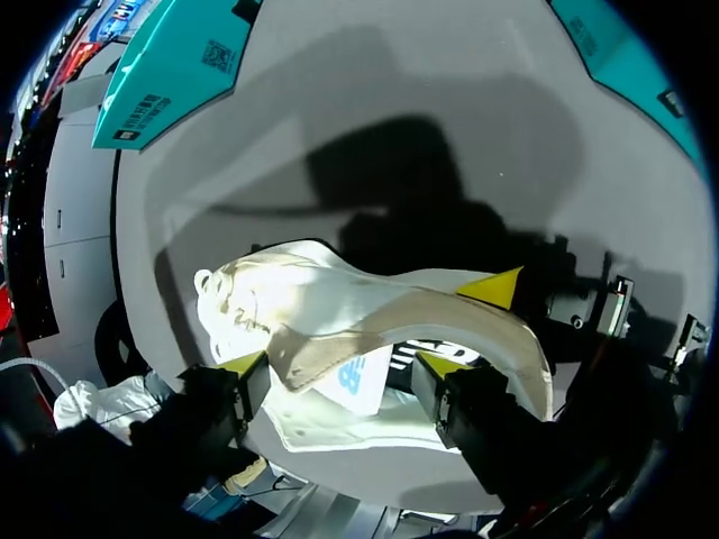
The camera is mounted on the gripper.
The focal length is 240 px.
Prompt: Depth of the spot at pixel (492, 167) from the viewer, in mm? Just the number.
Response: 137

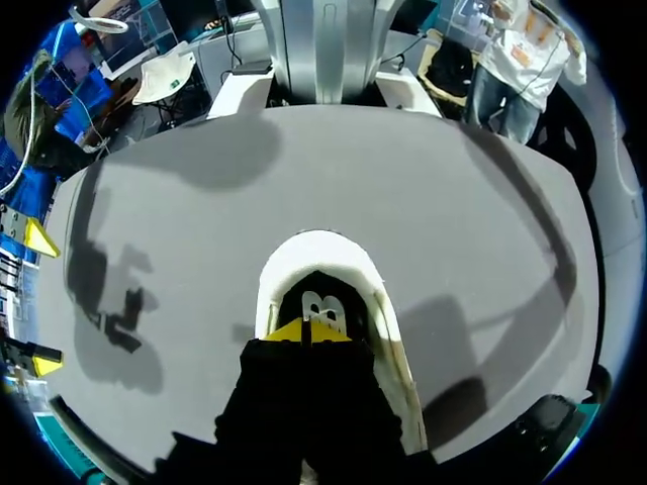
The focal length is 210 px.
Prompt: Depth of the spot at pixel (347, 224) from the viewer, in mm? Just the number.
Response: 210

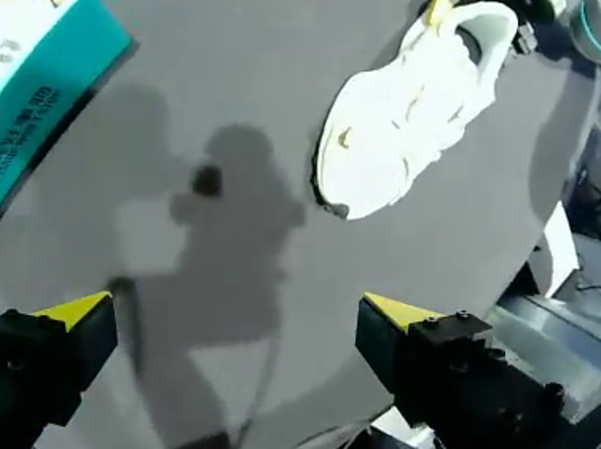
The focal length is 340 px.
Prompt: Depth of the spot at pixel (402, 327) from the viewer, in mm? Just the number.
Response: 88

